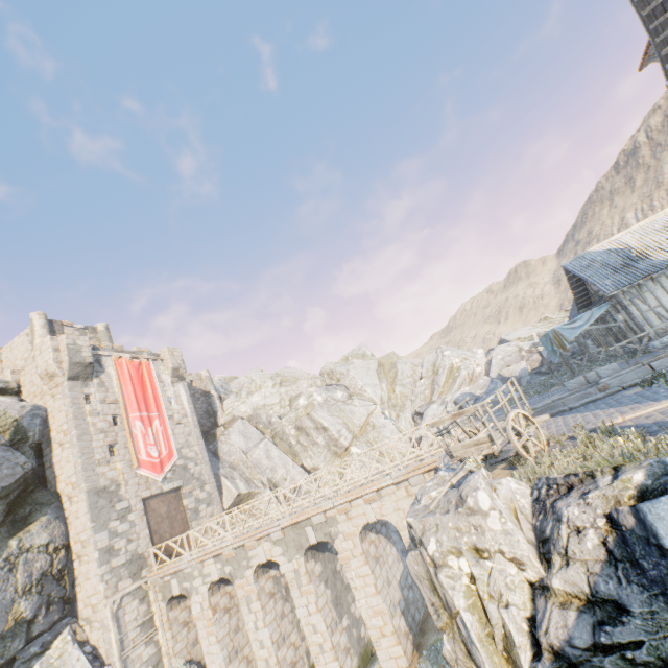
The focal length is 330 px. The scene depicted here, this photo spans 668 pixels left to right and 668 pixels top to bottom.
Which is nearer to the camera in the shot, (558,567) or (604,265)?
(558,567)

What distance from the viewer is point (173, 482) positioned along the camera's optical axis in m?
22.4

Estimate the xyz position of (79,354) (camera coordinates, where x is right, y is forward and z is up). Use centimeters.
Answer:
(-1577, 2072, -126)

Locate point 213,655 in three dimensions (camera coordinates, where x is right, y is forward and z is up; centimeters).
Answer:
(-588, 1630, -1571)

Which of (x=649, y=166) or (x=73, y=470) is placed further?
(x=649, y=166)

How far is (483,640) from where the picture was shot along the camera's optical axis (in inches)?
185

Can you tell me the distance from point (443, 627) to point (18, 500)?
21615mm

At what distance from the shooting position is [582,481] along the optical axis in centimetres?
464

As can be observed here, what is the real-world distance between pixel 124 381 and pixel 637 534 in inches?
1027

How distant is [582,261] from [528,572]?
69.7 ft

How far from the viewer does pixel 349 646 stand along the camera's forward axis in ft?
50.0

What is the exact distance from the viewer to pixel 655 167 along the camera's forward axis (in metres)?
75.4

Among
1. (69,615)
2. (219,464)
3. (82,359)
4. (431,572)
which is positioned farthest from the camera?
(219,464)

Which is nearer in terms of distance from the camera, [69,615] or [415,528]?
[415,528]

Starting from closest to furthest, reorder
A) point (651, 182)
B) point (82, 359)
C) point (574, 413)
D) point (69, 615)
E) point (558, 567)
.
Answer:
point (558, 567), point (574, 413), point (69, 615), point (82, 359), point (651, 182)

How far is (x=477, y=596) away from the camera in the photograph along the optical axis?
5012 millimetres

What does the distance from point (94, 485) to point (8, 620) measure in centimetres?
569

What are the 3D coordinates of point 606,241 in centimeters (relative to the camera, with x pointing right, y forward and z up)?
(1637, 2003, 554)

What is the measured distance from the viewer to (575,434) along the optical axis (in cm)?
730

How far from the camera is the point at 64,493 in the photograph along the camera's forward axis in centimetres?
1841

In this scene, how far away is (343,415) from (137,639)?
21.8m

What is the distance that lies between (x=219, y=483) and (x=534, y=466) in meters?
25.8

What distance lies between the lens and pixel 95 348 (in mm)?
22406
